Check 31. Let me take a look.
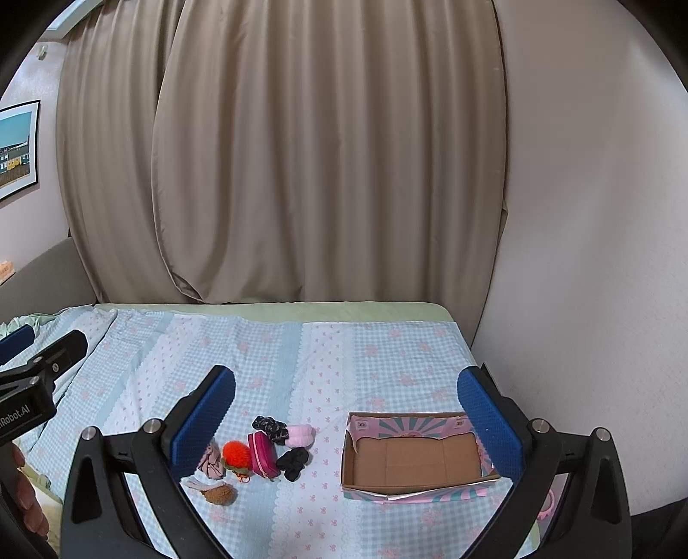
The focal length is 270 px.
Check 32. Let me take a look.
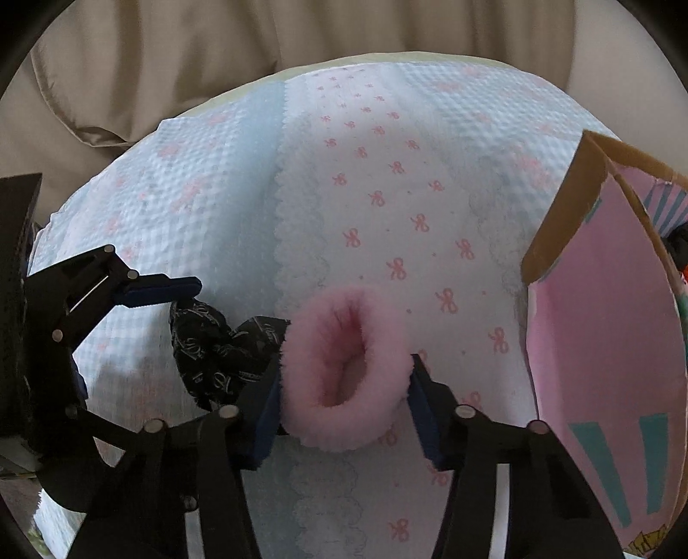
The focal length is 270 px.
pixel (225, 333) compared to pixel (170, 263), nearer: pixel (225, 333)
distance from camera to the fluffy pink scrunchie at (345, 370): 13.2 cm
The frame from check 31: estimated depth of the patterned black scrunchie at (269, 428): 54.1 cm
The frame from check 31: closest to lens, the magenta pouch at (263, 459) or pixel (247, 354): the magenta pouch at (263, 459)
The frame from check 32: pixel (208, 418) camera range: 7.0 cm
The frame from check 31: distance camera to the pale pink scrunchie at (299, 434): 53.1 cm
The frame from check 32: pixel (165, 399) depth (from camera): 14.6 cm
